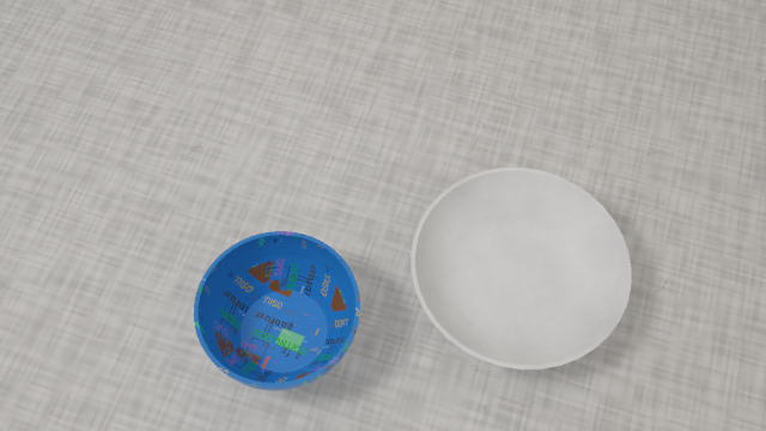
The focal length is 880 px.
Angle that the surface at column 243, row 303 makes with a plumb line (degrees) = 40
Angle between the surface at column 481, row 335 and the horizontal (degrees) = 36
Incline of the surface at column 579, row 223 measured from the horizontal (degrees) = 46
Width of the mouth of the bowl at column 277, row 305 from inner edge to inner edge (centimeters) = 10.3
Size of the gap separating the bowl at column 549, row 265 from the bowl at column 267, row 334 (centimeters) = 4.0
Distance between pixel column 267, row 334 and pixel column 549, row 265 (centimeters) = 20.8
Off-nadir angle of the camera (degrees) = 27
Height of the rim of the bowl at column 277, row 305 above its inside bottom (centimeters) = 4.8
